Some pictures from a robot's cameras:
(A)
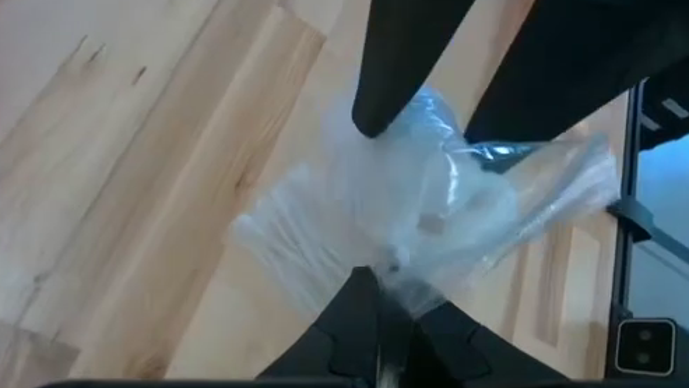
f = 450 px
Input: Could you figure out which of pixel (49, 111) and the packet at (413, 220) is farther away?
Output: Pixel (49, 111)
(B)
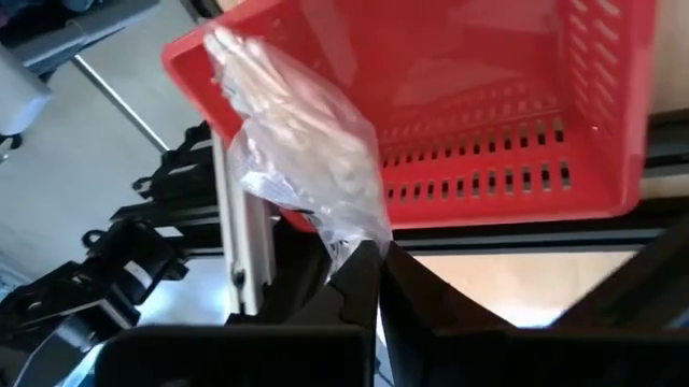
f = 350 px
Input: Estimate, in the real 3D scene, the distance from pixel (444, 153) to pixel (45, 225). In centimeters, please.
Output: Roughly 364.6 cm
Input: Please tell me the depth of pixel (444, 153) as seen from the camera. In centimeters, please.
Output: Roughly 18.3 cm
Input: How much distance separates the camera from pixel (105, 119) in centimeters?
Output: Roughly 165.8 cm
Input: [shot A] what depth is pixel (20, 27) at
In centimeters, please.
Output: Roughly 26.3 cm
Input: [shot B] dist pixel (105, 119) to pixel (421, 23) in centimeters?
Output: Roughly 193.9 cm
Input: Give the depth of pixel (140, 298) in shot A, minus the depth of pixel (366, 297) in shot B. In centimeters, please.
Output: 17.8 cm
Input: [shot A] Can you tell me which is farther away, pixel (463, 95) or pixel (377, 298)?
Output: Pixel (463, 95)
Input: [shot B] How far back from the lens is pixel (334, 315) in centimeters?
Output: Roughly 6.2 cm
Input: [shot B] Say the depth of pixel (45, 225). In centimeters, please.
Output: Roughly 282.6 cm
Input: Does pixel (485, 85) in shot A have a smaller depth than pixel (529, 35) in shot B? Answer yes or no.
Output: No
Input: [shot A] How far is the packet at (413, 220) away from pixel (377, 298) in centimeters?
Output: Roughly 3.1 cm
